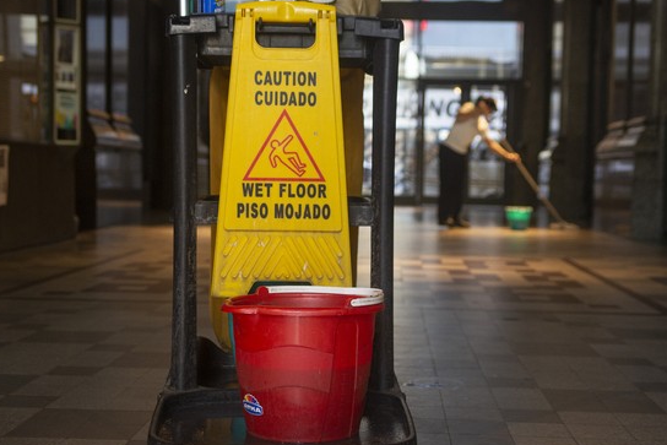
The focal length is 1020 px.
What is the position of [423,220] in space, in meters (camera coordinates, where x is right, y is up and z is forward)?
(1.44, 0.04, 16.28)

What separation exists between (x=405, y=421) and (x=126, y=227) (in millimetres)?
10994

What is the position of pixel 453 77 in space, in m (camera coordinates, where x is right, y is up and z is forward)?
(2.55, 3.08, 21.71)

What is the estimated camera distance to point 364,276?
323 inches

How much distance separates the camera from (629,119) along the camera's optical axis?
44.8 feet

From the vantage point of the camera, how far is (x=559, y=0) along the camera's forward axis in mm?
18468

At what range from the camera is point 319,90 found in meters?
3.02

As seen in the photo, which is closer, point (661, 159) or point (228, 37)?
point (228, 37)

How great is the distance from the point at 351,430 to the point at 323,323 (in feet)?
1.24

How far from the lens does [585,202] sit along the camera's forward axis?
18.0 m

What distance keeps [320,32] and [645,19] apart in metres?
10.9

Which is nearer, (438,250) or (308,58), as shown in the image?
(308,58)

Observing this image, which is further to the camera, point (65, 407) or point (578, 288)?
point (578, 288)

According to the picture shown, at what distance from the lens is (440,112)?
2181 centimetres

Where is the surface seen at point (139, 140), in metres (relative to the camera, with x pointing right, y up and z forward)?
(-2.85, 1.20, 14.96)

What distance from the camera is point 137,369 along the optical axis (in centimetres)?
468

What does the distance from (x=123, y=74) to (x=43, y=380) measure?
11768mm

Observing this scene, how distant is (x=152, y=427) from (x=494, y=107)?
1164 centimetres

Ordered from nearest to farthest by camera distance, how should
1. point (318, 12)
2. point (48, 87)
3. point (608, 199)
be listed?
point (318, 12) → point (48, 87) → point (608, 199)

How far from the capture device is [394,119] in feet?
10.3

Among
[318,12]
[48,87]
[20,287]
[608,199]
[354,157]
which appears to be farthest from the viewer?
[608,199]

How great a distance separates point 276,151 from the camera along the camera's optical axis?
9.90 ft

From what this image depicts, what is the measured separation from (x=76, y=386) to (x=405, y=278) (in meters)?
4.28
